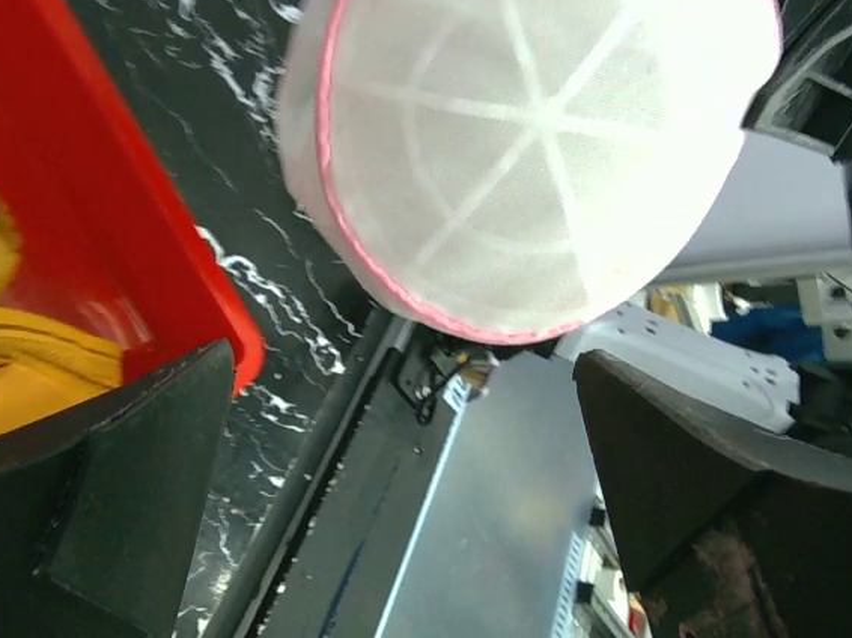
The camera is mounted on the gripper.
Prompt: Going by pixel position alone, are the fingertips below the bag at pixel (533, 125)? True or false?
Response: True

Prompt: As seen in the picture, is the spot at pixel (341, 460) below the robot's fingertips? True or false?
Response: True

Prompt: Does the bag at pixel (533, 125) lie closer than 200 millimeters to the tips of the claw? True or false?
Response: True

